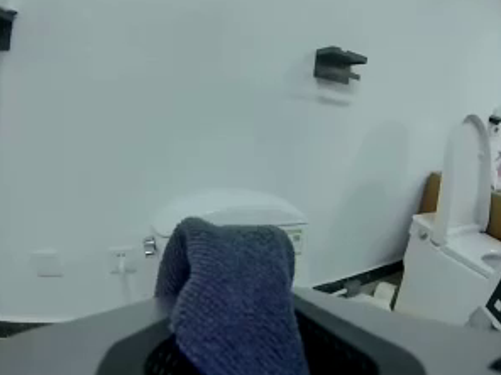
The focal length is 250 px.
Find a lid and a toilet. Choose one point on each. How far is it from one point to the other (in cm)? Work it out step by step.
Lid: pixel (214, 205), depth ~ 55.8 cm
Toilet: pixel (451, 259), depth ~ 79.5 cm
Gap in the image plane ~ 87.8 cm
Depth gap = 79.5 - 55.8 = 23.7 cm
Total distance = sqrt(gap in the image plane**2 + depth gap**2) = sqrt(87.8**2 + 23.7**2) = 90.9 cm
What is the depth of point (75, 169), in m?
0.652
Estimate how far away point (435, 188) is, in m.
1.226
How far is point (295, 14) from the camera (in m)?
0.789
